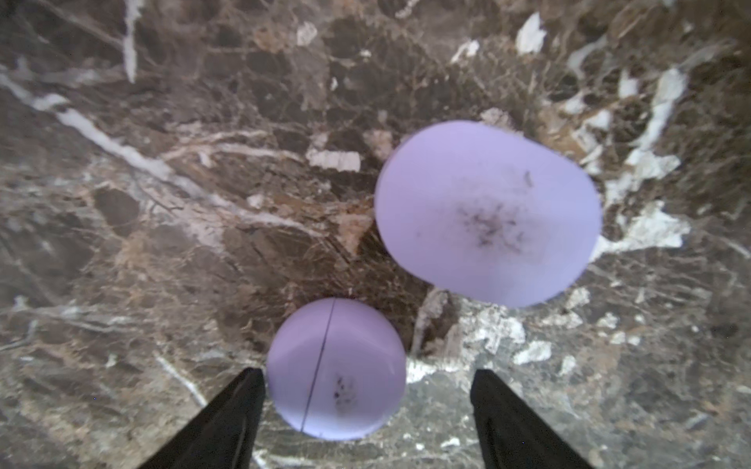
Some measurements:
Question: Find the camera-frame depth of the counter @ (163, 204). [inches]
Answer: about 3.7 inches

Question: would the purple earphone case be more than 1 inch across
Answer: yes

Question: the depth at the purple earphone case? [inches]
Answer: about 3.3 inches

